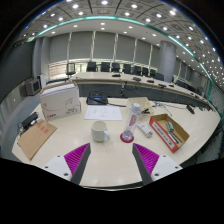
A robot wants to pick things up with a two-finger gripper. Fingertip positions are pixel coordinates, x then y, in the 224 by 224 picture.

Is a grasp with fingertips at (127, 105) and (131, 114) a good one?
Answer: No

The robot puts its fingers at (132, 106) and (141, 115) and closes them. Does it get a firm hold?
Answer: Yes

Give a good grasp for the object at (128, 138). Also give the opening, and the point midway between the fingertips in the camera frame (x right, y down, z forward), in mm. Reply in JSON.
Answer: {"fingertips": [[127, 110], [142, 111]], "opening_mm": 82, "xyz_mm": [109, -2, 416]}

